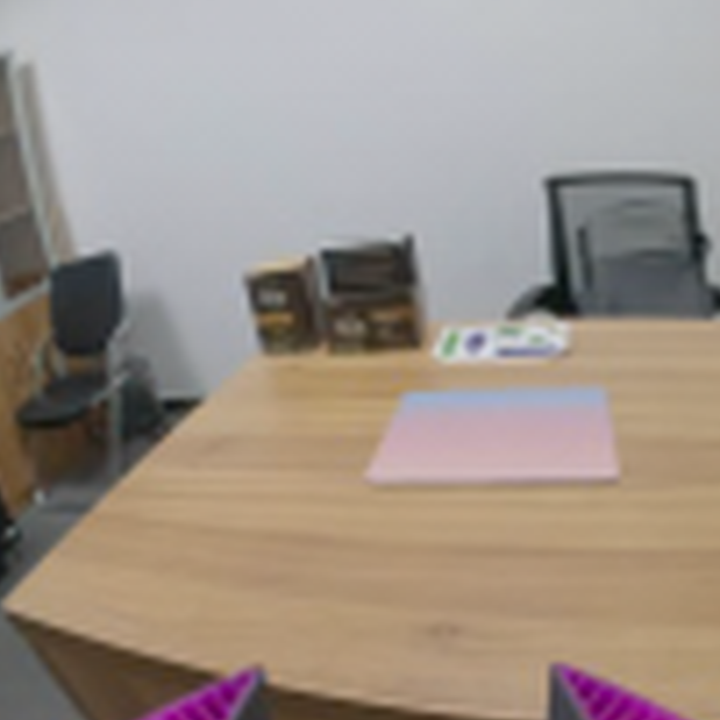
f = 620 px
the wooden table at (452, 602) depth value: 18.1 inches.
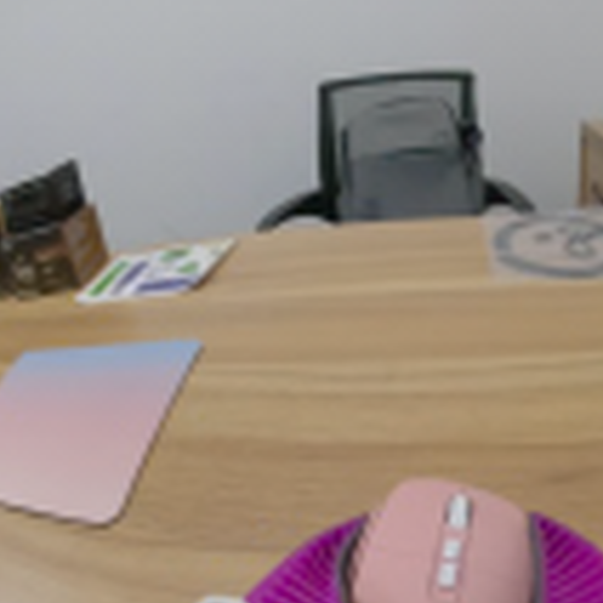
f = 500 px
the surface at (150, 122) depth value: 70.6 inches.
